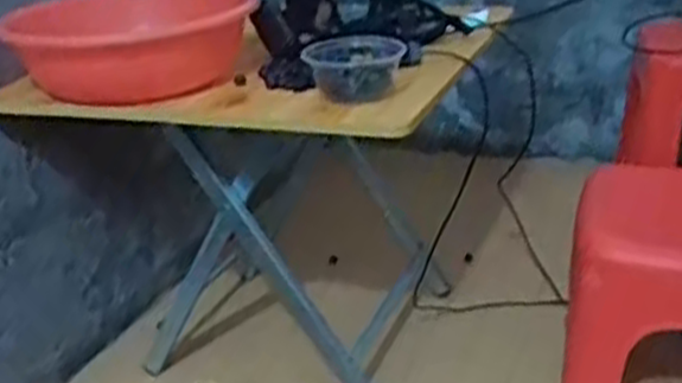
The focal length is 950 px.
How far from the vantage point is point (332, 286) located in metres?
2.046

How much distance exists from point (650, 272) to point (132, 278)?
0.986m

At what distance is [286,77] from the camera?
4.298 ft

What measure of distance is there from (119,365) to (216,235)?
343mm

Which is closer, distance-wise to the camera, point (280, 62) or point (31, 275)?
point (280, 62)

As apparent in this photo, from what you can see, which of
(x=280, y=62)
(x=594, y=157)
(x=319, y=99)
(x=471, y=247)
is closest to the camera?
(x=319, y=99)

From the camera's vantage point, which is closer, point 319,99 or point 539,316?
point 319,99

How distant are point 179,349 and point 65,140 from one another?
1.302 ft

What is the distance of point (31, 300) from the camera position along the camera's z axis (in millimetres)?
1556

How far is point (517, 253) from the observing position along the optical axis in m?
1.891

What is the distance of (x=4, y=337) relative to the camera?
1.505 m

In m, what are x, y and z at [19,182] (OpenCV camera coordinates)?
(-0.503, -0.015, 1.493)

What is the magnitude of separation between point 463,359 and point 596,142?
2.823 ft

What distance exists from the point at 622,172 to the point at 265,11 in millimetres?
592

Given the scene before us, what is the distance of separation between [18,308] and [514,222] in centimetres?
93.1

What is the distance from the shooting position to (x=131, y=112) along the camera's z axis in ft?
4.268

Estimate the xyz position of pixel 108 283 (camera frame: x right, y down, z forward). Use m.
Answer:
(-0.426, 0.170, 1.742)

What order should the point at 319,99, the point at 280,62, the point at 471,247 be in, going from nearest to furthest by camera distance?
the point at 319,99 < the point at 280,62 < the point at 471,247

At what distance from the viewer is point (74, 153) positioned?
1539 millimetres

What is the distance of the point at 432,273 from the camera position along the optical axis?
174.9 centimetres

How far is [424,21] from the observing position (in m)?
1.430

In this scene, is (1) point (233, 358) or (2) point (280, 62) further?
(1) point (233, 358)

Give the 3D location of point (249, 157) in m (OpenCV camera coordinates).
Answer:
(-0.135, -0.051, 1.402)
